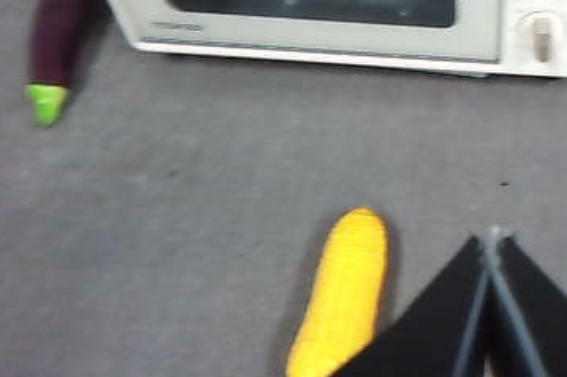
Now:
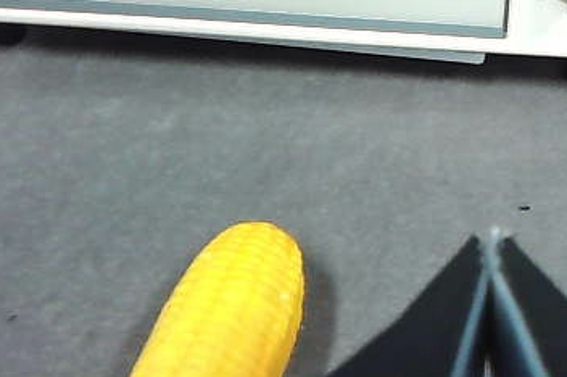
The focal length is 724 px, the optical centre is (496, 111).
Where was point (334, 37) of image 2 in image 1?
[389, 63]
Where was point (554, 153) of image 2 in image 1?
[527, 142]
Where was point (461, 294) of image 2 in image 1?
on the gripper
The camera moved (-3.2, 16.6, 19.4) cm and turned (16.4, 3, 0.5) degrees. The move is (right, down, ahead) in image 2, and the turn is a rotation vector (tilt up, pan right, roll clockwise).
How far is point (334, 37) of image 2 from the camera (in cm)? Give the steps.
Match in image 1: (389, 63)
Lens distortion: small
Corrected for the turn = (389, 63) rotated by (-16.4, -3, -0.5) degrees = (347, 275)
Disparity in y = 275 - 37 = 238 px
Pixels from centre = 275 - 111 = 164 px
Depth = (focal length × move down - pixels from centre × move ahead) / disparity = (724 × 16.6 - 164 × 19.4) / 238 = (12018.4 - 3181.6) / 238 = 8836.8 / 238 = 37.1 cm
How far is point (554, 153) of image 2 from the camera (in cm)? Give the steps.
Match in image 1: (527, 142)
Lens distortion: small
Corrected for the turn = (527, 142) rotated by (-16.4, -3, -0.5) degrees = (491, 358)
Disparity in y = 358 - 153 = 205 px
Pixels from centre = 358 - 111 = 247 px
Depth = (focal length × move down - pixels from centre × move ahead) / disparity = (724 × 16.6 - 247 × 19.4) / 205 = (12018.4 - 4791.8) / 205 = 7226.6 / 205 = 35.3 cm
